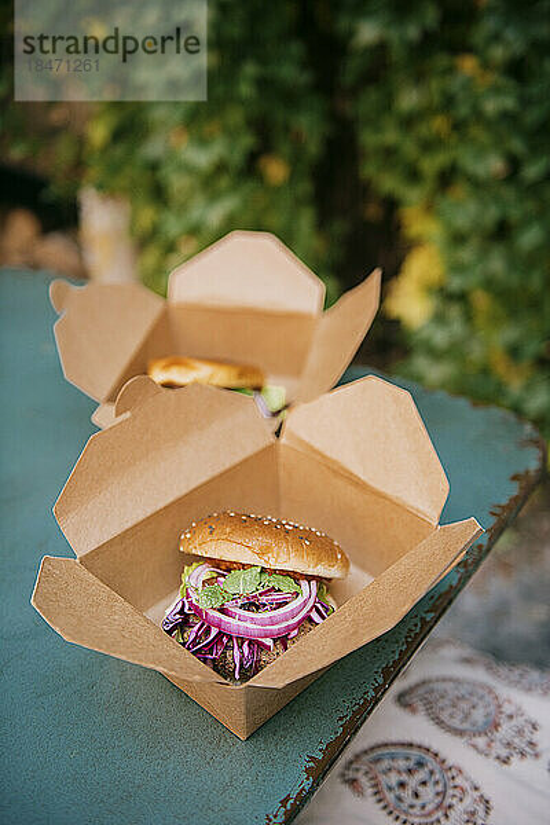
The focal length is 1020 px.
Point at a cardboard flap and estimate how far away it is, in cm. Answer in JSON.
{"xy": [373, 607], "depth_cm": 55.5}
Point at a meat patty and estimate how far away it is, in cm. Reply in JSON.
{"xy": [263, 660], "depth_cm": 60.1}
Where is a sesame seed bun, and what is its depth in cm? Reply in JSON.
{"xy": [266, 545], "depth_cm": 65.3}
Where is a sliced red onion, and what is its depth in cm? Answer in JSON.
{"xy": [252, 627], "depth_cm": 60.0}
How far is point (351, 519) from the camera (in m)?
0.729
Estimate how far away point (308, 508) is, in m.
0.765
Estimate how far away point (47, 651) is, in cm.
61.8
